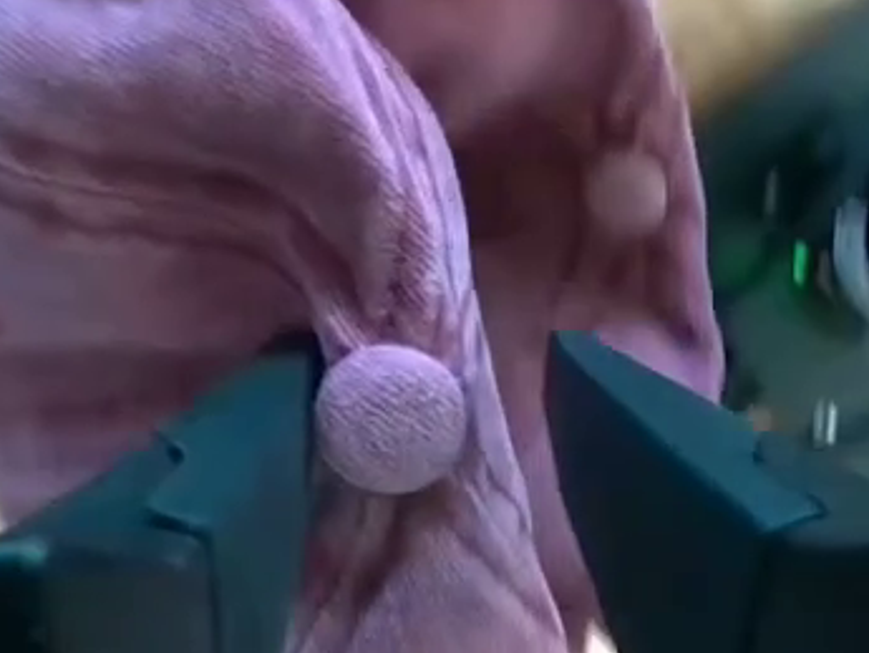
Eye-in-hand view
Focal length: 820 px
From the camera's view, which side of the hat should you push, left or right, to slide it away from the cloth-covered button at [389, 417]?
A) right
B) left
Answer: A
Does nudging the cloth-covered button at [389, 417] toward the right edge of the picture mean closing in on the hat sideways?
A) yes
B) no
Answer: B
